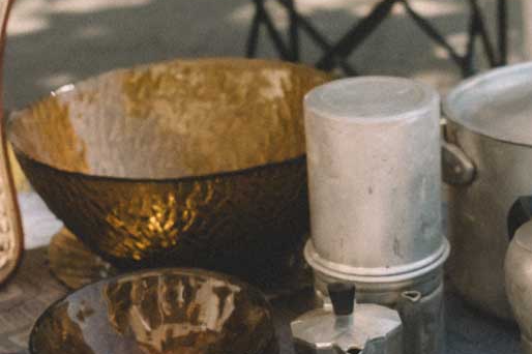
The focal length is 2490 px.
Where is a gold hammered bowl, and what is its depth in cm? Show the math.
Location: (178, 160)
Opposite edges: (18, 154), (305, 168)
Span in pixels = √((305 - 18)² + (168 - 154)²) = 287 px
Physical span ≈ 21.9 cm
Distance = focal length · physical span / span in pixels = 2490 · 21.9 / 287 = 190.0 cm
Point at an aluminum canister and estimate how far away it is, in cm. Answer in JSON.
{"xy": [381, 207], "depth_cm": 163.5}
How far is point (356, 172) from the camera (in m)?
1.626
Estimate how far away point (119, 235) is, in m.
1.755
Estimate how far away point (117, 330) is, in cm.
169.1
